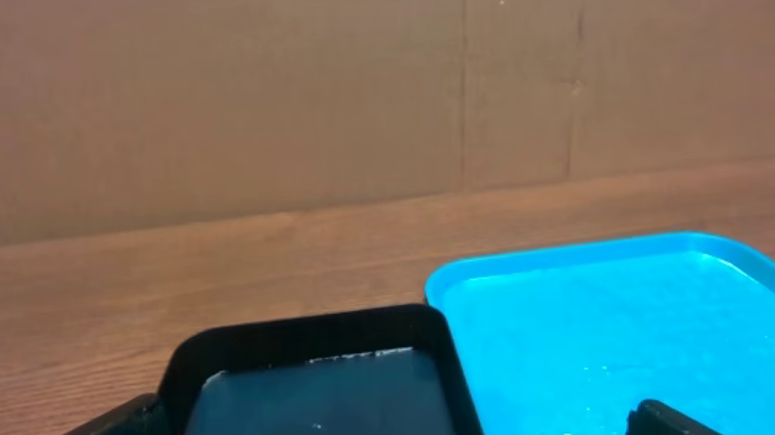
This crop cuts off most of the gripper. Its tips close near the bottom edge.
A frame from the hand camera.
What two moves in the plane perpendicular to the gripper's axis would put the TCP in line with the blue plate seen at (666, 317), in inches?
8.3 inches to the right; 5.5 inches down
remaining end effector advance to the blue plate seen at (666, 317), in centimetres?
24.3 centimetres
